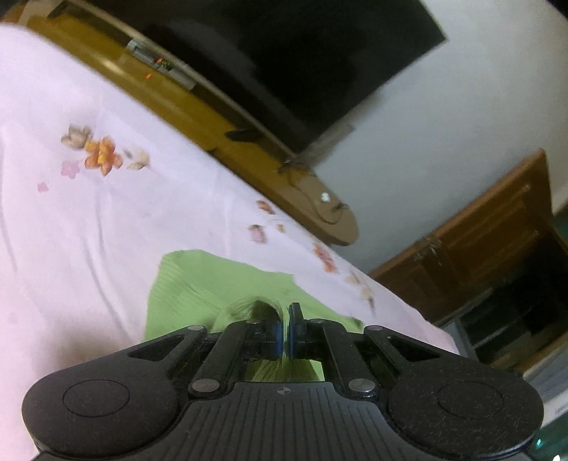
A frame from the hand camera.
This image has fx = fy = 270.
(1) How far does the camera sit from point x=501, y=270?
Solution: 1.475 metres
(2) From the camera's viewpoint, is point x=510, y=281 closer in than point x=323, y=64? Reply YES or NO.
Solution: NO
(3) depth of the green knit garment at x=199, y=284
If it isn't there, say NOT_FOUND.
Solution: 0.217 metres
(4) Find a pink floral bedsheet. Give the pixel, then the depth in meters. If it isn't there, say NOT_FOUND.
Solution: x=88, y=220, 0.163 metres
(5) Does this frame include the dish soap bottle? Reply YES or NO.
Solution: NO
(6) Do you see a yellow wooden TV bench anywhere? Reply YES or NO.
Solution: YES
